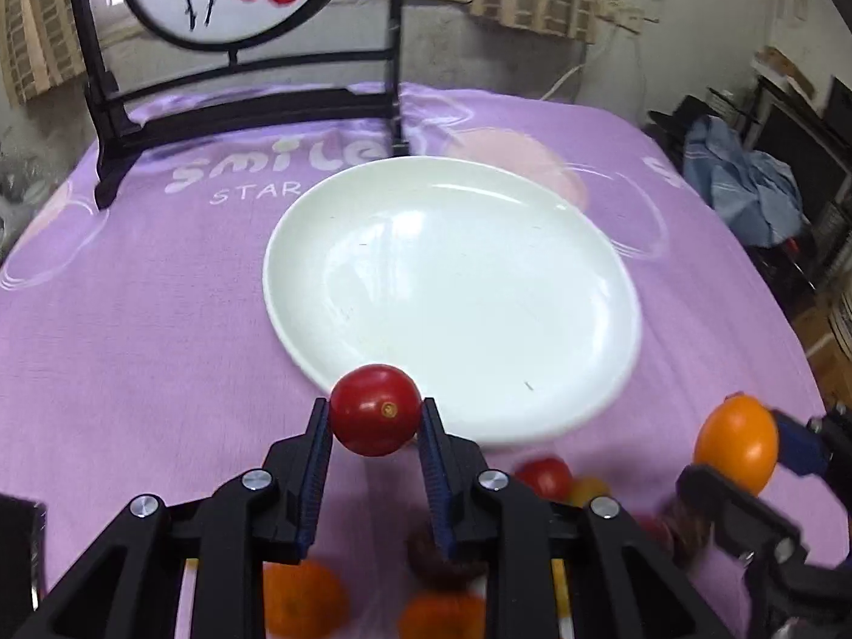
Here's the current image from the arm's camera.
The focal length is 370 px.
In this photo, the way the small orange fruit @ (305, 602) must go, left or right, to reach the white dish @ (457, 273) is right.
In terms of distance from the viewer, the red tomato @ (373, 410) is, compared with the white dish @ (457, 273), closer.
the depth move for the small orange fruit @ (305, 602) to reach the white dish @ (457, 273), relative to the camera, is farther
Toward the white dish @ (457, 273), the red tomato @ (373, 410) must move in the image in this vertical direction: up.
